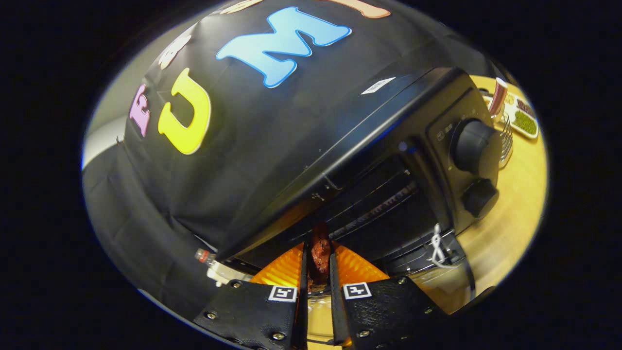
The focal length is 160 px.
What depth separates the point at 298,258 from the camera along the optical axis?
105mm

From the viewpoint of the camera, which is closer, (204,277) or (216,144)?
(216,144)

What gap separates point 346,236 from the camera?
9.55 inches

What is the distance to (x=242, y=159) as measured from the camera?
450mm

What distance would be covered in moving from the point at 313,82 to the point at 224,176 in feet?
1.463

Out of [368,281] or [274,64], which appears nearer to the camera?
[368,281]

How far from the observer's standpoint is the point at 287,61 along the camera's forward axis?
0.971ft

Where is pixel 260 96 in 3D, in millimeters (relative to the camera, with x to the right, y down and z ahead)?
(-138, -246, 346)

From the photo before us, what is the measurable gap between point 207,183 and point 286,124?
0.411 m

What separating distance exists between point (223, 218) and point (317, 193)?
25.34 inches

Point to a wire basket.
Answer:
(505, 138)

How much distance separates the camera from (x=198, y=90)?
321mm

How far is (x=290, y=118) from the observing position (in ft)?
1.230

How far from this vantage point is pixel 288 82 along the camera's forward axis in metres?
0.322

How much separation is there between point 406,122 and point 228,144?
1.587ft

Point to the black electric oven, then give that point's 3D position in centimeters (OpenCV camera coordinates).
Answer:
(389, 126), at (3.7, -2.8, 6.5)

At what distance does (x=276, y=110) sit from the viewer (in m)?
0.365

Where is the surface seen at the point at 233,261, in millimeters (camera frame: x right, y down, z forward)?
(-103, 122, 156)

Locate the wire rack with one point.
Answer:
(374, 209)

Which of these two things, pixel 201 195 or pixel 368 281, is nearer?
pixel 368 281
